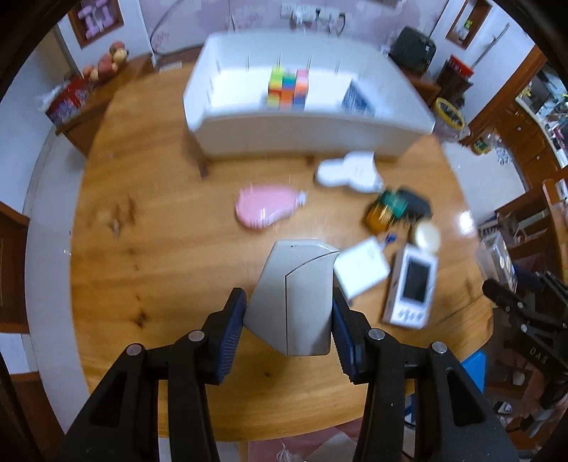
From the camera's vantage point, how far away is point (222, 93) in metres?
0.296

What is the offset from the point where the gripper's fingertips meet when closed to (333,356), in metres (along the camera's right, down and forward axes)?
(0.053, 0.093, 0.076)

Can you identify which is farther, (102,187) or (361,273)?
(102,187)

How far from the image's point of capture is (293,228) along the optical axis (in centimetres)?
24.3

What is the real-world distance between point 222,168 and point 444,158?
1.271ft

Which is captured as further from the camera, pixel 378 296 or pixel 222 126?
pixel 378 296

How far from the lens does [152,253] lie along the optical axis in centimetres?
21.9

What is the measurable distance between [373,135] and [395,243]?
0.458 feet

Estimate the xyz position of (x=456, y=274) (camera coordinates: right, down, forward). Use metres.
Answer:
(0.254, 0.054, 0.246)

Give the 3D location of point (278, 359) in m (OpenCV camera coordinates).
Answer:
(-0.006, 0.126, 0.201)

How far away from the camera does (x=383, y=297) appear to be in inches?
9.04

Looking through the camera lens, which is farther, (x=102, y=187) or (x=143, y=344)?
(x=102, y=187)

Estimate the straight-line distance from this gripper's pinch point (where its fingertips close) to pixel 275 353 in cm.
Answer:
11.2

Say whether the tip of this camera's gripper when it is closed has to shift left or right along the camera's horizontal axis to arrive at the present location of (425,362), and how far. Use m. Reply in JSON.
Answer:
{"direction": "right", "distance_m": 0.052}

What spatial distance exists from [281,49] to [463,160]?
1.722m

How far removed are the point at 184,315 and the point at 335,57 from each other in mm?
490

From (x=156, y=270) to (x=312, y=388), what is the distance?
21.8 centimetres

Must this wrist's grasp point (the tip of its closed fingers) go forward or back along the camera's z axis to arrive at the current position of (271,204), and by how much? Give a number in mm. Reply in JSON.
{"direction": "forward", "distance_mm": 102}

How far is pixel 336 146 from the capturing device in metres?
0.265

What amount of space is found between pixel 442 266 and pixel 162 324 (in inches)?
14.33

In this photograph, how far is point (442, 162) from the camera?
30.6cm

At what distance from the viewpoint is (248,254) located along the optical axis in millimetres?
230

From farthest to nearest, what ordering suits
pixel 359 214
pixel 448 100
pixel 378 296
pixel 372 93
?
pixel 448 100
pixel 372 93
pixel 359 214
pixel 378 296

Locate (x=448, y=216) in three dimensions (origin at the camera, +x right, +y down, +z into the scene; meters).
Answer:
(0.259, -0.034, 0.273)

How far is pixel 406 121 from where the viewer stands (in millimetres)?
209

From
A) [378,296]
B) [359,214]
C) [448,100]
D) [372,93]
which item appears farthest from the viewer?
[448,100]

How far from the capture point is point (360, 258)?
212 millimetres
